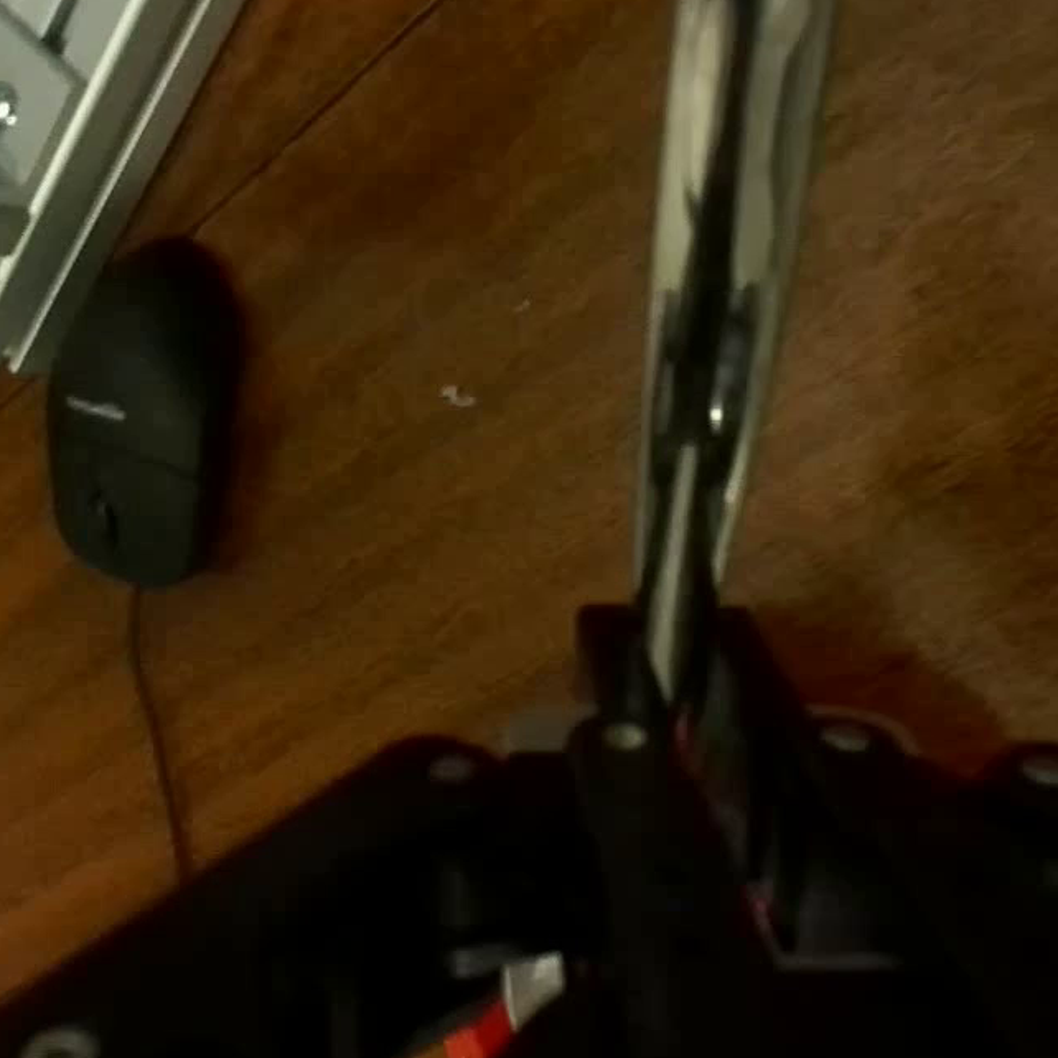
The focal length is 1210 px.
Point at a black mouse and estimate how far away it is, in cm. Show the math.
Location: (147, 363)
Edges: (116, 577), (163, 241)
Apparent span = √((163 - 116)² + (577 - 241)²) = 339 px
Physical span ≈ 10.3 cm
Distance = focal length · physical span / apparent span = 1210 · 10.3 / 339 = 36.8 cm
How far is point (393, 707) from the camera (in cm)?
36.1
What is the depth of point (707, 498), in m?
0.152
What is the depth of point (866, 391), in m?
0.287
